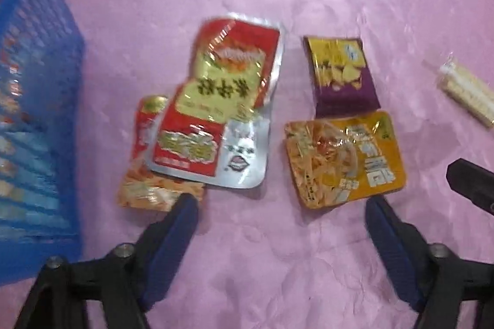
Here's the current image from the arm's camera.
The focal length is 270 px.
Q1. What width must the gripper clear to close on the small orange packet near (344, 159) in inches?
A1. 2.4 inches

